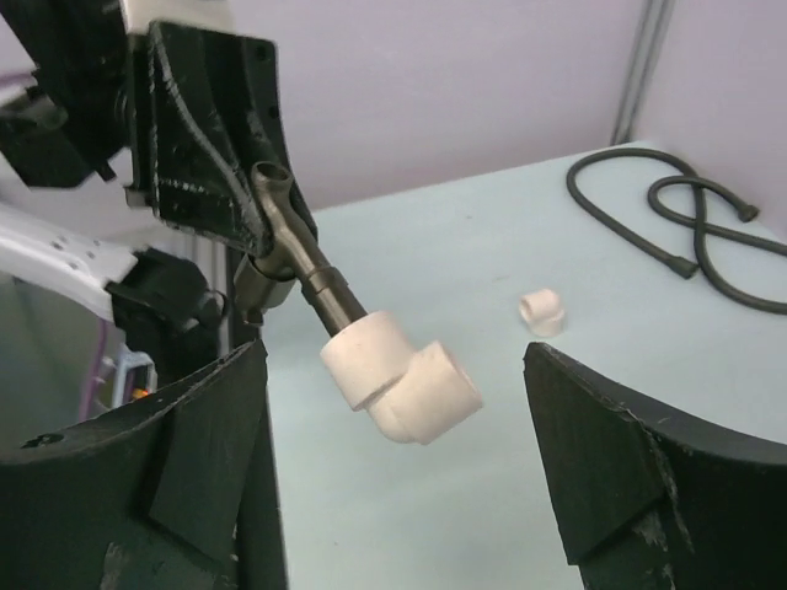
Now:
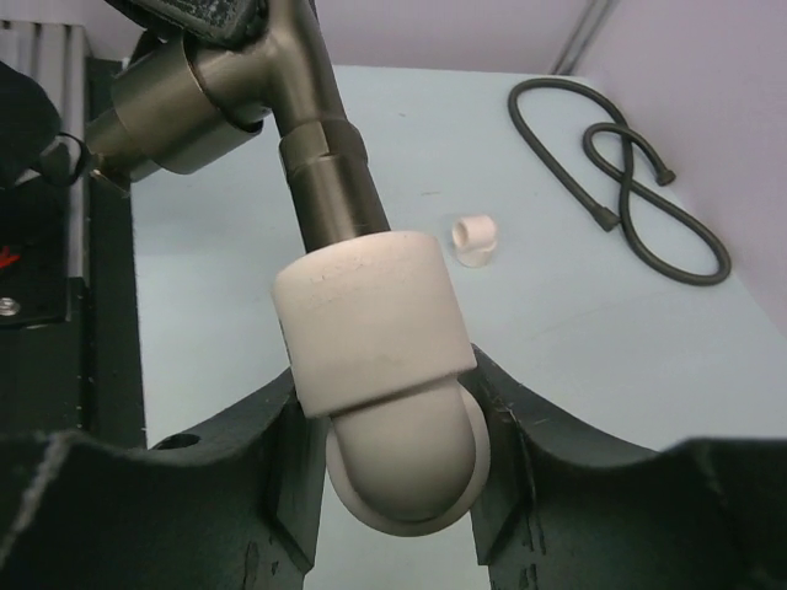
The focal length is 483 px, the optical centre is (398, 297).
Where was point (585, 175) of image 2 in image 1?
[655, 230]
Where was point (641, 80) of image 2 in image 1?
[696, 129]
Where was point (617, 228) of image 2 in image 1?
[698, 273]
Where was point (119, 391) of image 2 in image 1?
[260, 478]
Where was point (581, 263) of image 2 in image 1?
[660, 315]
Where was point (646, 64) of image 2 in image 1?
[696, 115]
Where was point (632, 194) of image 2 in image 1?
[709, 237]
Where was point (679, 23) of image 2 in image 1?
[715, 73]
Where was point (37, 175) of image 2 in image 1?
[197, 322]
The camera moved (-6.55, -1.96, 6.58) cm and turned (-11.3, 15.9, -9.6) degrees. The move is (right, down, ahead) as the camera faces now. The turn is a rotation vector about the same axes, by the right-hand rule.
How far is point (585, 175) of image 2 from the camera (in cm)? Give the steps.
Match in image 1: (655, 230)
Lens distortion: small
Corrected for the turn = (655, 230) rotated by (11.3, -15.9, 9.6) degrees = (523, 172)
Disparity in x = 523 - 585 = -62 px
Pixels from centre = 523 - 398 = 125 px
Depth = (focal length · move right - pixels from centre · move ahead) / disparity = (483 · (-6.55) - 125 · 6.58) / (-62) = (-3163.65 - 822.5) / (-62) = -3986.15 / (-62) = 64.3 cm
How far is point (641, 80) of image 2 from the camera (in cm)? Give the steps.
Match in image 1: (696, 129)
Lens distortion: small
Corrected for the turn = (696, 129) rotated by (11.3, -15.9, 9.6) degrees = (579, 84)
Disparity in x = 579 - 641 = -62 px
Pixels from centre = 579 - 398 = 181 px
Depth = (focal length · move right - pixels from centre · move ahead) / disparity = (483 · (-6.55) - 181 · 6.58) / (-62) = (-3163.65 - 1190.98) / (-62) = -4354.63 / (-62) = 70.2 cm
